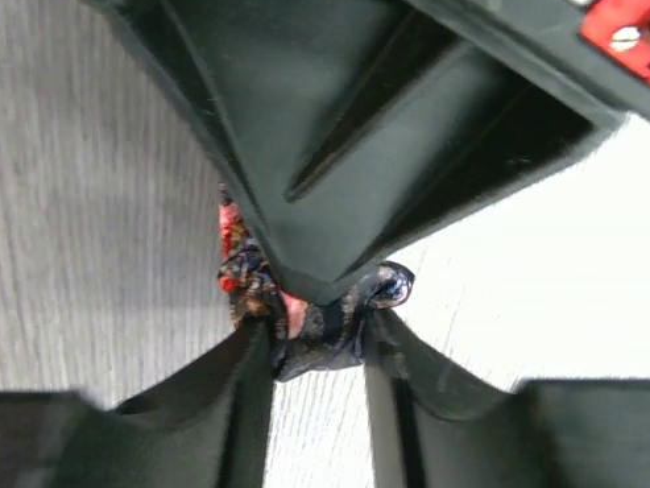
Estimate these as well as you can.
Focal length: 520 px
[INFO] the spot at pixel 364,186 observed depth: 9 cm.
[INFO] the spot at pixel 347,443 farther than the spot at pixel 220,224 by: 6 cm.
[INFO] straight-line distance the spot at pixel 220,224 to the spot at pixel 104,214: 3 cm.
